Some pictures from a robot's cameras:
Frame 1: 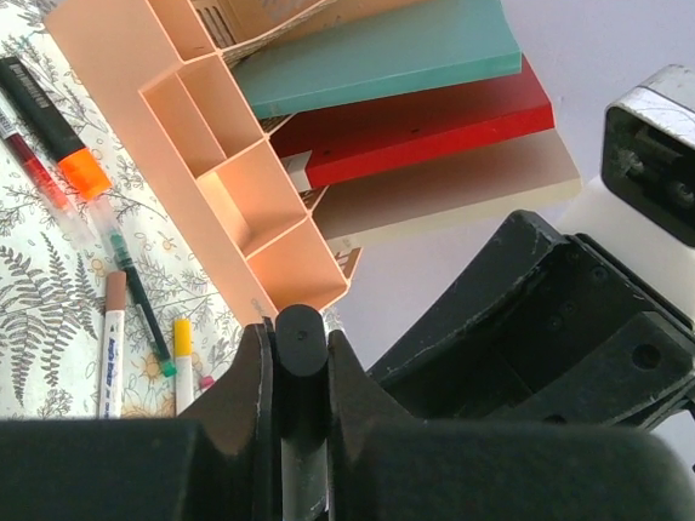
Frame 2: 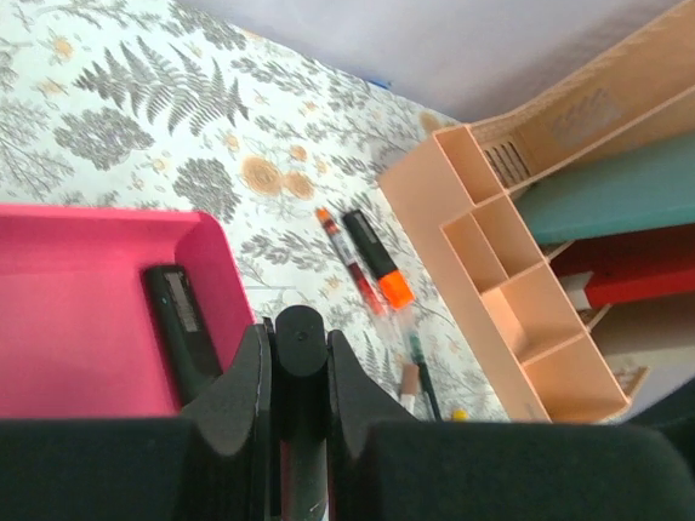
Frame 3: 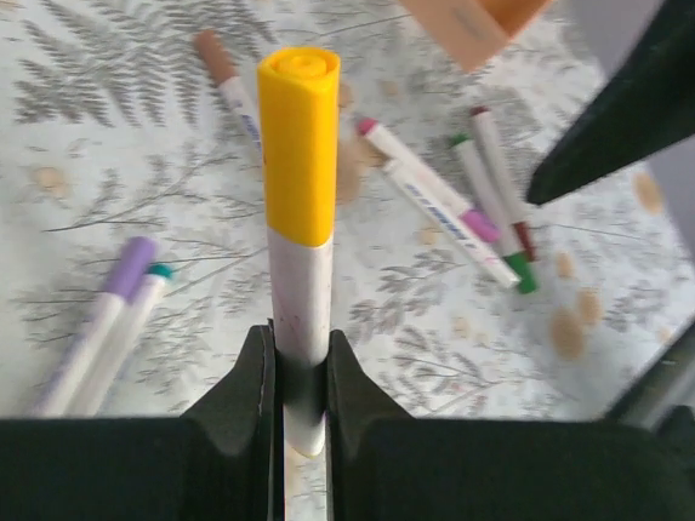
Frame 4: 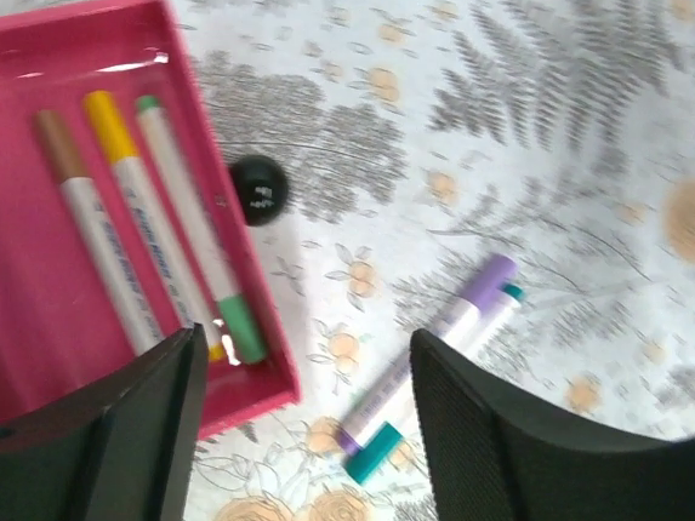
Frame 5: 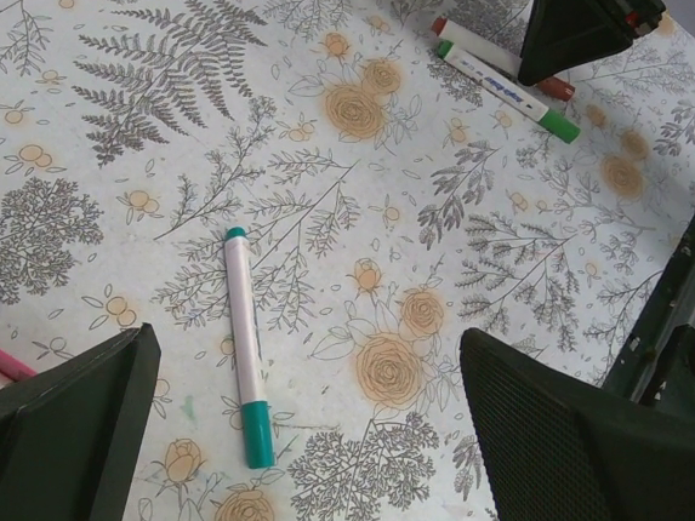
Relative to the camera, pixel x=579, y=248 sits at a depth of 372 mm.
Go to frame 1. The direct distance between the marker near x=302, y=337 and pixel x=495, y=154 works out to 438 mm.
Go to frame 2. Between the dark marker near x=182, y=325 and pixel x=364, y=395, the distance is 183 mm.
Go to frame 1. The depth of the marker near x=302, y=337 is 122 mm.
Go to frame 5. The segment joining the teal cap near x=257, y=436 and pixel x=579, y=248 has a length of 257 mm.
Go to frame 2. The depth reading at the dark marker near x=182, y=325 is 253 mm.
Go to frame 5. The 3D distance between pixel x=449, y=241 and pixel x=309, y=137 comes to 110 mm.
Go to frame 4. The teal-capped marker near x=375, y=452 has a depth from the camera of 243 mm.
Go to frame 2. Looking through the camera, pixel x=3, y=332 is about 201 mm away.
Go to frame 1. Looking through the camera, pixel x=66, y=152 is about 348 mm away.
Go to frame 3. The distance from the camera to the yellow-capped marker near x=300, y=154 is 77 mm.
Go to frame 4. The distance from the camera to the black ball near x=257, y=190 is 211 mm.
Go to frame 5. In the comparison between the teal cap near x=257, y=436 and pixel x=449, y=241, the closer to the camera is the teal cap near x=257, y=436.
